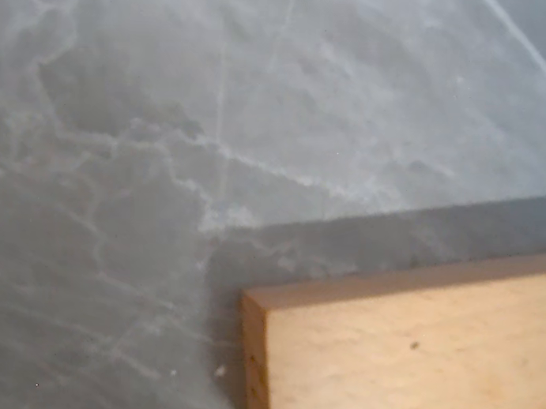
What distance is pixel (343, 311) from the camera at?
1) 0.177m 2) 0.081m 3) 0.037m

2

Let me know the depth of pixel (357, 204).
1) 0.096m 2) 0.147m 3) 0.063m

1

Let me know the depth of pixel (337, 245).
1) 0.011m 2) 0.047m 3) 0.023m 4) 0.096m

4

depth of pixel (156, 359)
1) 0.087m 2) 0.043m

1

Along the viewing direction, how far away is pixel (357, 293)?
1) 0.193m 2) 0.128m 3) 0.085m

3

